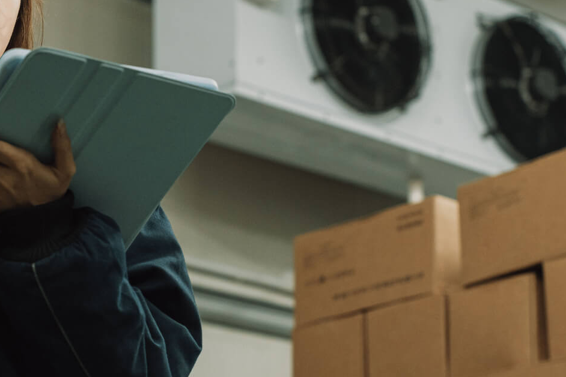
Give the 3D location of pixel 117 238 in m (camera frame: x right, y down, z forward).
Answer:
(-0.12, 0.04, 0.92)

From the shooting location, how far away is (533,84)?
3.42 m

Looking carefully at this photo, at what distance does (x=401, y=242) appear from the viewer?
2.69 metres

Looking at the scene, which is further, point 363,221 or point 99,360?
point 363,221

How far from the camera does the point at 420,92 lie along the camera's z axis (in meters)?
3.18

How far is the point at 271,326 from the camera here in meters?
3.45

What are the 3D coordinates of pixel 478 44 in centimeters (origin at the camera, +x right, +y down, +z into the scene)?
(50, -37, 335)

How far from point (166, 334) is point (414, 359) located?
1585mm

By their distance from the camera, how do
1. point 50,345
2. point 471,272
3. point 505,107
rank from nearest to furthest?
point 50,345, point 471,272, point 505,107

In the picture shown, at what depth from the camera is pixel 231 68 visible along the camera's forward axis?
9.33 ft

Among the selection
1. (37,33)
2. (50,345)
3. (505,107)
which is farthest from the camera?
(505,107)

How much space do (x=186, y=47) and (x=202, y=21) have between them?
0.24 ft

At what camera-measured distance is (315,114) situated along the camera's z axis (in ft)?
9.69

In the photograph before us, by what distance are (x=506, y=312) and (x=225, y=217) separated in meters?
1.18

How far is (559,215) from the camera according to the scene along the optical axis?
237 cm

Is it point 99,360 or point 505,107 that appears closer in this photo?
point 99,360

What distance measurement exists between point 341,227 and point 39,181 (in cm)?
198

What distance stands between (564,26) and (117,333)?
9.58 ft

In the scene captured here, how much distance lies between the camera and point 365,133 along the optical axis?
10.0 ft

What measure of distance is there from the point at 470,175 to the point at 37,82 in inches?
102

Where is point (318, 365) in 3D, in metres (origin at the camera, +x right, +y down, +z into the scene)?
(0.08, 0.38, 2.74)

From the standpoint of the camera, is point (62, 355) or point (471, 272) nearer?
point (62, 355)

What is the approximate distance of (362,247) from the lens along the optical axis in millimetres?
2760
